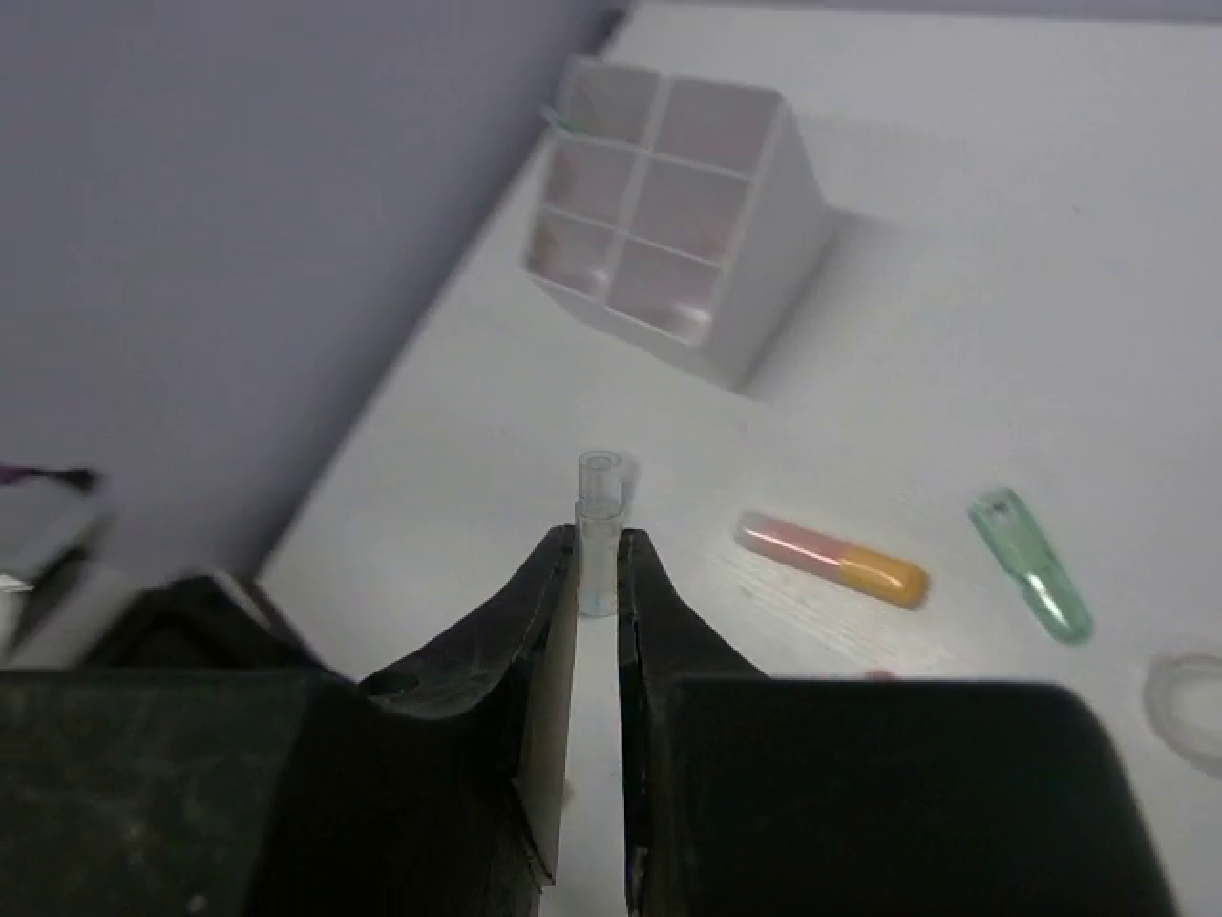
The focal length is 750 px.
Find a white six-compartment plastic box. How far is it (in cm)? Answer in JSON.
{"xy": [680, 230], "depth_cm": 50.7}
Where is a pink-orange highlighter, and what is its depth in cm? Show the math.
Pixel: (867, 572)
Endpoints: (737, 523), (925, 592)
Span in pixels = √((925 − 737)² + (592 − 523)²) = 200 px
Actual span ≈ 12.3 cm
Distance from the camera = focal length × actual span ÷ span in pixels = 750 × 12.3 ÷ 200 = 46.1 cm
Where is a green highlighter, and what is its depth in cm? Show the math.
Pixel: (1003, 520)
Endpoints: (985, 493), (1081, 640)
Span in pixels = √((1081 − 985)² + (640 − 493)²) = 176 px
Actual span ≈ 8.9 cm
Distance from the camera = focal length × actual span ÷ span in pixels = 750 × 8.9 ÷ 176 = 37.9 cm
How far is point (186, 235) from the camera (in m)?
0.598
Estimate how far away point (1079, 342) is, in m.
0.431
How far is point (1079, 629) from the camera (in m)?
0.377
